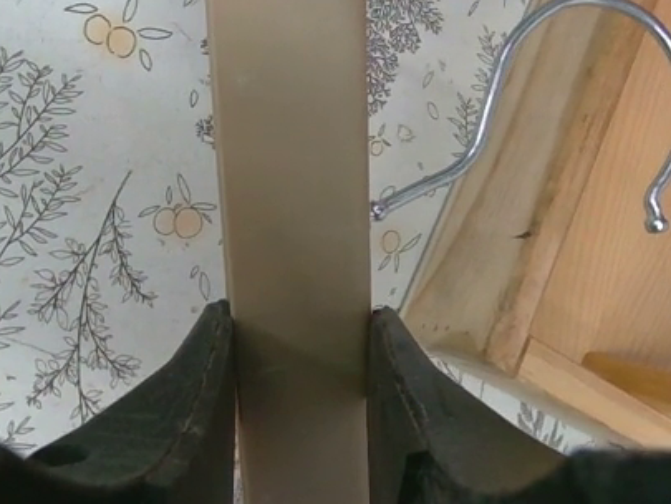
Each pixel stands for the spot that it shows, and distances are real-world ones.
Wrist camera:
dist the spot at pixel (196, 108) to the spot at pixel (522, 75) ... 12.9 cm
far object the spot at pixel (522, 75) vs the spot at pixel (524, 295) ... the spot at pixel (522, 75)
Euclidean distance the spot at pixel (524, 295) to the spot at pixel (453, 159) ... 7.3 cm
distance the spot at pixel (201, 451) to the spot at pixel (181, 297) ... 16.1 cm
